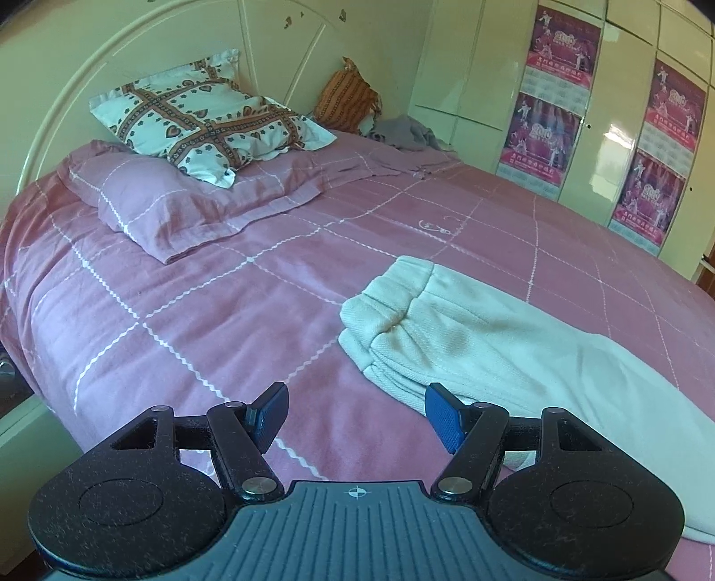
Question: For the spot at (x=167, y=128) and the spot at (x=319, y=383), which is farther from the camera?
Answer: The spot at (x=167, y=128).

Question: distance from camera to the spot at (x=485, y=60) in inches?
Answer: Approx. 57.7 inches.

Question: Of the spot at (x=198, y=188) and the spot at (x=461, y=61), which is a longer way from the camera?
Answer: The spot at (x=461, y=61).

